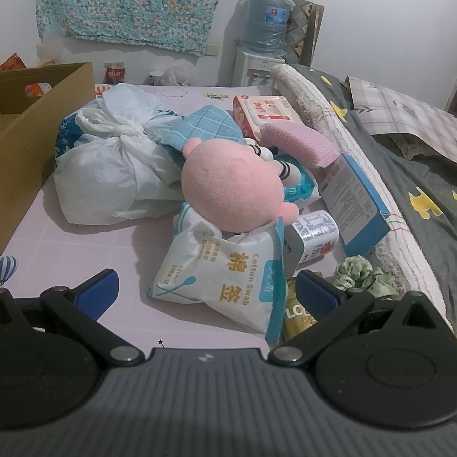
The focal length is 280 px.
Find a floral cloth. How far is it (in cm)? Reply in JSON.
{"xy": [170, 15], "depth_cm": 146.8}
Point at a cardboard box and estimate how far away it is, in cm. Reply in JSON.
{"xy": [351, 199], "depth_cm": 31.7}
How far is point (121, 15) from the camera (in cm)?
142.3
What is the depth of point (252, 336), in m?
0.246
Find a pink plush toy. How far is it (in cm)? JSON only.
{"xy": [236, 189], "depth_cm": 24.0}
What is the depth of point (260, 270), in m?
0.239
